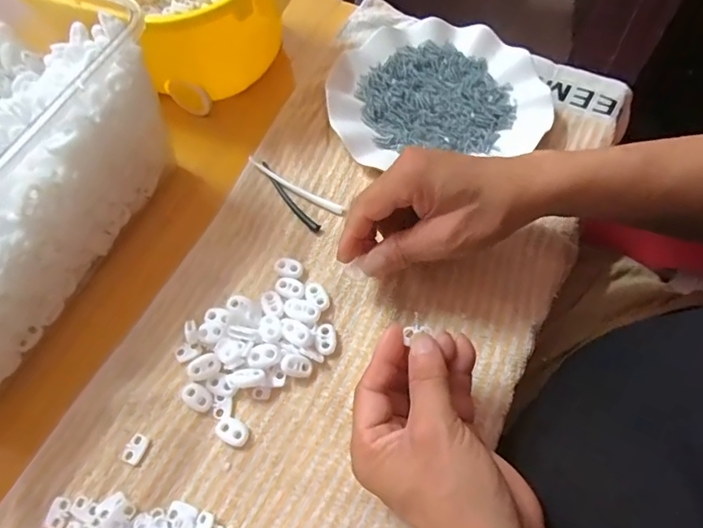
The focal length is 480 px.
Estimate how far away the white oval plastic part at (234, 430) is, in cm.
31.7
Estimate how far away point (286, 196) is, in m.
0.396
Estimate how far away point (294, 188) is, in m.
0.397
